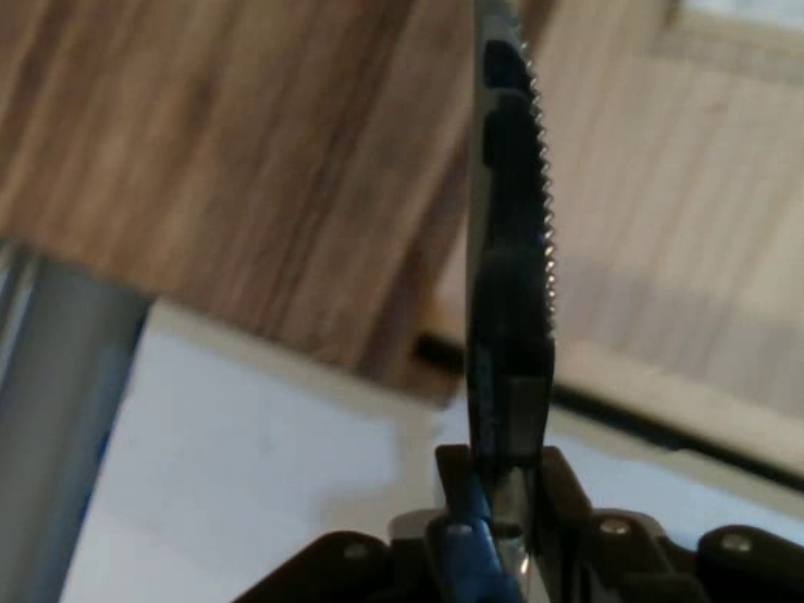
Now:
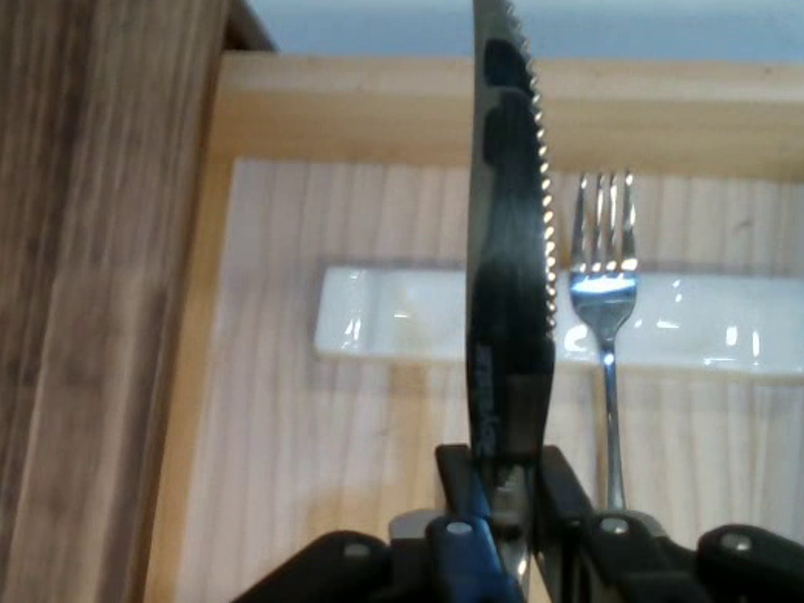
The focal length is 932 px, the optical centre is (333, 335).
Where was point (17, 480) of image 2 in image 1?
[398, 22]
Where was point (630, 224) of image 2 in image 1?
out of view
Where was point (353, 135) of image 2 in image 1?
out of view
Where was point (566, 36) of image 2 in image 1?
out of view
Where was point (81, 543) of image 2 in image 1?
[449, 86]
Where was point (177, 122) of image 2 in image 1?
out of view
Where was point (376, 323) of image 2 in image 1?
out of view
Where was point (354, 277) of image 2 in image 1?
out of view
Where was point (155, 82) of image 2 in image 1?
out of view
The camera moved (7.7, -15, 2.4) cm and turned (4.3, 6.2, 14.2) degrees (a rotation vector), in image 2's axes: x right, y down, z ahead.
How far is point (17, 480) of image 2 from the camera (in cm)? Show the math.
Match in image 1: (398, 22)
Lens distortion: small
Without the rotation = (398, 22) rotated by (-4.3, -6.2, -14.2) degrees = (229, 103)
Parallax in y = 103 - 480 = -377 px
Pixels from centre = 103 - 335 = -232 px
Depth = (focal length × move down - pixels from centre × move ahead) / parallax = (932 × (-15) - (-232) × 2.4) / (-377) = (-13980 - (-556.8)) / (-377) = -13423.2 / (-377) = 35.6 cm
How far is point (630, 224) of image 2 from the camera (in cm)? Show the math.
Match in image 1: out of view, so can't triangulate
Estimated depth ≈ 41.2 cm
